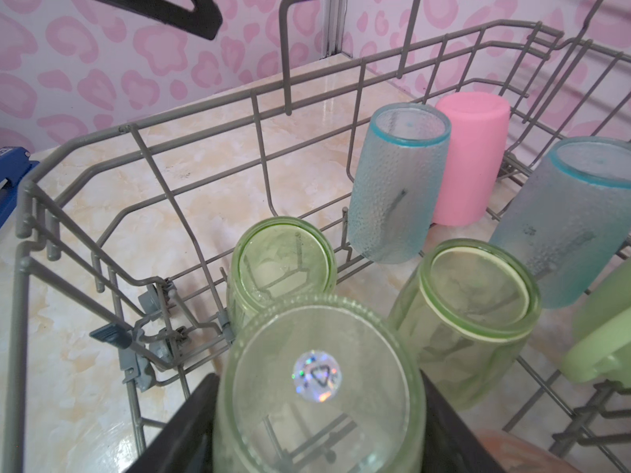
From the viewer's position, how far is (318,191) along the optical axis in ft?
1.201

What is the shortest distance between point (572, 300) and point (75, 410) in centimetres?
42.6

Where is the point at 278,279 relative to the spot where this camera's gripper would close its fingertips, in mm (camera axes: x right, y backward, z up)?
(-19, -60, 27)

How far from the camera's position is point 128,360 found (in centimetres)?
16.5

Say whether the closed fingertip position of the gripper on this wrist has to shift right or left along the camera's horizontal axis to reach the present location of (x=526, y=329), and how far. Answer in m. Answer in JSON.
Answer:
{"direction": "right", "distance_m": 0.111}

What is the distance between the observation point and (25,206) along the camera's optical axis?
0.134m

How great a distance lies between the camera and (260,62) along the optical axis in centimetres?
59.3

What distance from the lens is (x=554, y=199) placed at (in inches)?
7.43

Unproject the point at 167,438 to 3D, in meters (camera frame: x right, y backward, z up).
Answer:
(-0.037, -0.065, -0.047)

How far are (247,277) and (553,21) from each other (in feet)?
1.611

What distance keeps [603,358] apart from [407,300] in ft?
0.453

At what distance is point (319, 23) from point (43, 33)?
1.650 feet

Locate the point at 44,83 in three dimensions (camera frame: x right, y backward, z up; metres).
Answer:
(-0.426, -0.408, 0.225)

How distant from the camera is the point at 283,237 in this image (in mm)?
163

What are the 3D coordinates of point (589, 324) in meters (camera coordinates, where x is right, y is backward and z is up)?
(0.210, -0.207, -0.063)

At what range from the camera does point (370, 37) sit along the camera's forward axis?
575 mm

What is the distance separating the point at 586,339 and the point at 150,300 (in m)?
0.338

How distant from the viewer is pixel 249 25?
1.748 ft

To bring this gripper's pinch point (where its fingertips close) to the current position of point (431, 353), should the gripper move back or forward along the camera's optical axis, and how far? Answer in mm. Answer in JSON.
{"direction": "forward", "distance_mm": 66}

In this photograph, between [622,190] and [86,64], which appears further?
[86,64]

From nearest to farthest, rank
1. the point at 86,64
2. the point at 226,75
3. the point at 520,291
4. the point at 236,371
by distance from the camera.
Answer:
the point at 236,371
the point at 520,291
the point at 86,64
the point at 226,75

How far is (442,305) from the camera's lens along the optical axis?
148 millimetres

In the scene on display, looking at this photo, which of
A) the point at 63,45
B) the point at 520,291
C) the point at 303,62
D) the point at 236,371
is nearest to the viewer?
the point at 236,371

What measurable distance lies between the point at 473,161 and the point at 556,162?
5.7 centimetres

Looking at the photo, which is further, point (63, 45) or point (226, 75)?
point (226, 75)

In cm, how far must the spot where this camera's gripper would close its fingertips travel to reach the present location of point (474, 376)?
11.5

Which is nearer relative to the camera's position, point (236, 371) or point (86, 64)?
point (236, 371)
